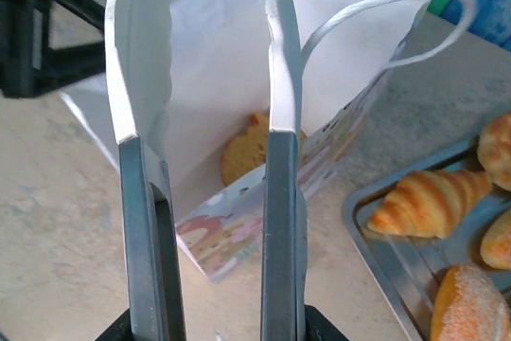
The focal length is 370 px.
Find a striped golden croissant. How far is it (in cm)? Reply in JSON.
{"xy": [428, 203], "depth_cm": 40.5}
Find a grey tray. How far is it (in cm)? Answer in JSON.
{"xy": [409, 267], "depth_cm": 43.1}
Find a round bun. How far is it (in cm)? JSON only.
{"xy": [470, 319], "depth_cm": 36.2}
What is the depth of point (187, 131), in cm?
36.2
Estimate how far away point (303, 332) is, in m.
0.080
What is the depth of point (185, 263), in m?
0.453
